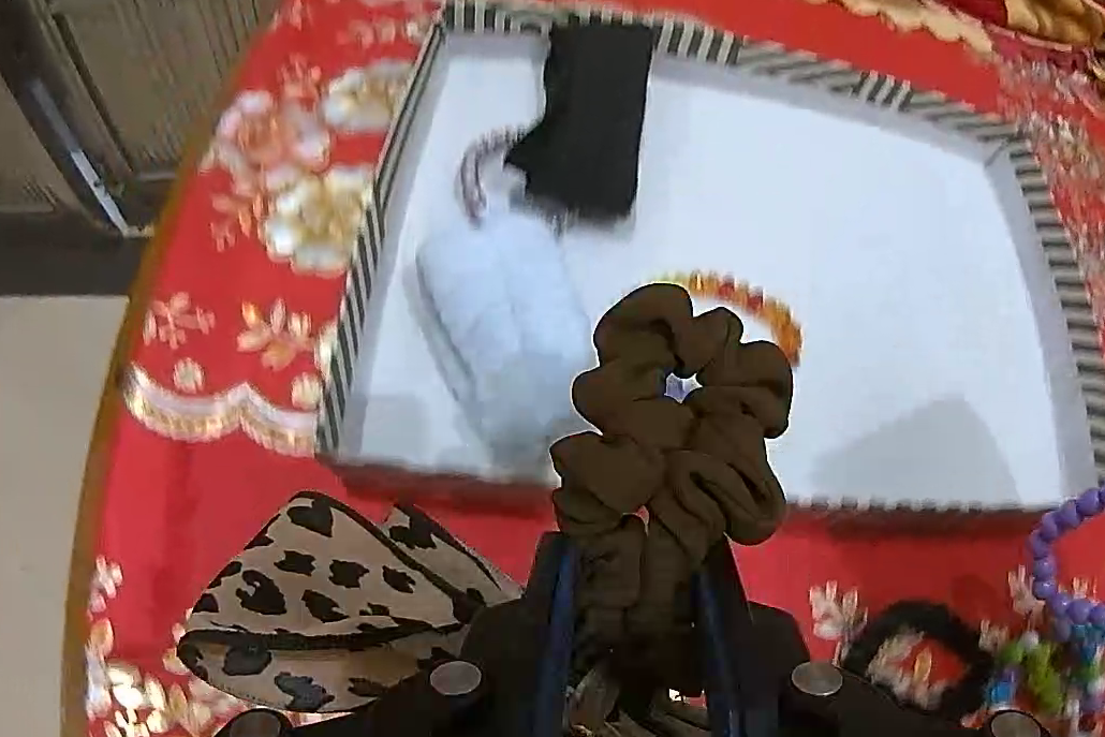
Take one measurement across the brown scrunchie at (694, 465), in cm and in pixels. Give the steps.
Real size ≈ 7.0 cm
Edge pixels: (610, 651), (725, 309)
Size in pixels = √((725 - 610)² + (651 - 309)²) = 361 px
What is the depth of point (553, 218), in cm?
26.7
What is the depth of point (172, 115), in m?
0.843
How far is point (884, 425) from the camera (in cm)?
26.4
